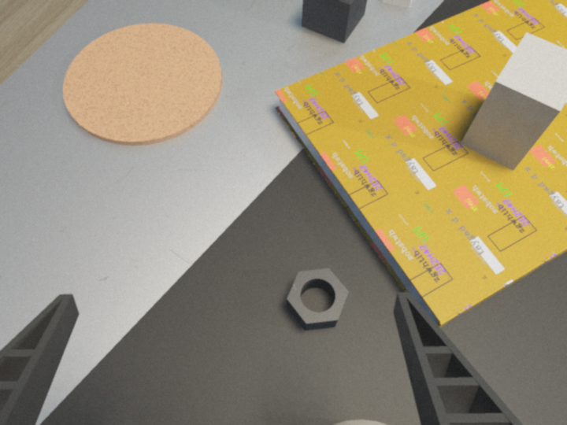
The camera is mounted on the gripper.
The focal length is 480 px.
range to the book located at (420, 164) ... 261 millimeters
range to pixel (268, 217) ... 262 millimeters
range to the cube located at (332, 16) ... 311 millimeters
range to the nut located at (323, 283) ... 236 millimeters
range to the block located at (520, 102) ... 225 millimeters
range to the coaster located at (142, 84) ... 301 millimeters
